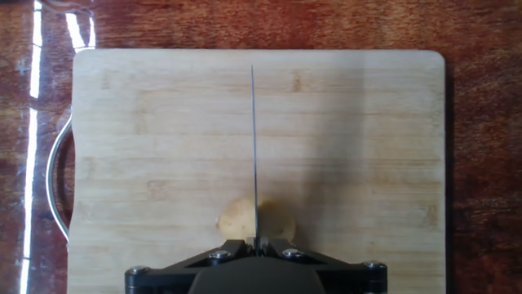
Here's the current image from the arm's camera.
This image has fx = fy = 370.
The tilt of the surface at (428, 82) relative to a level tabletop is 1°.
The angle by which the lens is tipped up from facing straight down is 2°.
